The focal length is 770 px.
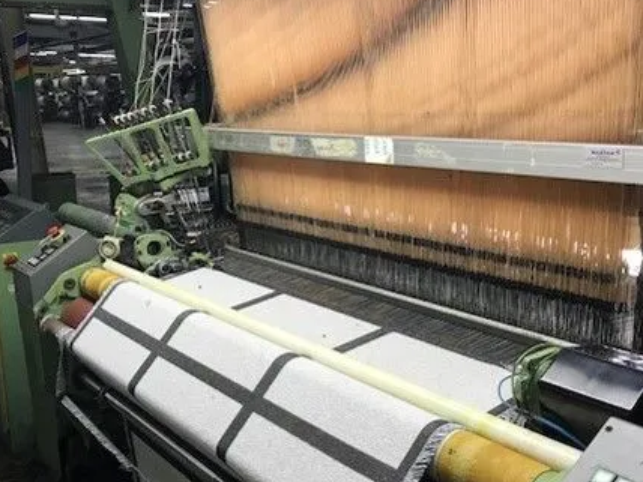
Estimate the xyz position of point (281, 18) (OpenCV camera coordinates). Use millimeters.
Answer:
(-111, -617, 2154)

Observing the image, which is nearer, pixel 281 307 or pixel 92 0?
pixel 281 307

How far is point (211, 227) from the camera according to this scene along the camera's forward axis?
2.76 metres

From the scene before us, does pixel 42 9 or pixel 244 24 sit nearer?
pixel 244 24

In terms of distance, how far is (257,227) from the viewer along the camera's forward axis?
2496 mm

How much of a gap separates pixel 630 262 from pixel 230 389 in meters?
0.87

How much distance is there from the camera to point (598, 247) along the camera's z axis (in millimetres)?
1489

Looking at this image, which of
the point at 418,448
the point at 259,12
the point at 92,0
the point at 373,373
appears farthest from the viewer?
the point at 92,0

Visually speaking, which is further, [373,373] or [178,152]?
[178,152]

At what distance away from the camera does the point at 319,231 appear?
223cm

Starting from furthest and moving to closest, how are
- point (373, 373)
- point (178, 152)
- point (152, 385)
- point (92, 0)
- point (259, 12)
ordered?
1. point (92, 0)
2. point (178, 152)
3. point (259, 12)
4. point (152, 385)
5. point (373, 373)

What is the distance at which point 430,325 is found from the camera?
1854 mm

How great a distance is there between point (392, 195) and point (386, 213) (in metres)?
0.05

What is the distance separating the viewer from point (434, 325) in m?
1.85

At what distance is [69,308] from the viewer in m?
2.61

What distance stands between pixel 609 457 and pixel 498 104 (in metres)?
0.81

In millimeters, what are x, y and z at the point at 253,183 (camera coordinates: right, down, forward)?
(-217, -180, 2438)

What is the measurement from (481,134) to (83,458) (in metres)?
2.26

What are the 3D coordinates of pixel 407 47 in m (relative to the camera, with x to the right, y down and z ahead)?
(0.20, -0.44, 1.78)

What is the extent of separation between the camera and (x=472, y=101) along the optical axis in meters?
1.66

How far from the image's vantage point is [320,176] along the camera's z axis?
2.16 meters

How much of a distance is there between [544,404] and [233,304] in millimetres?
1045

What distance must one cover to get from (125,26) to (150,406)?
3.18 meters
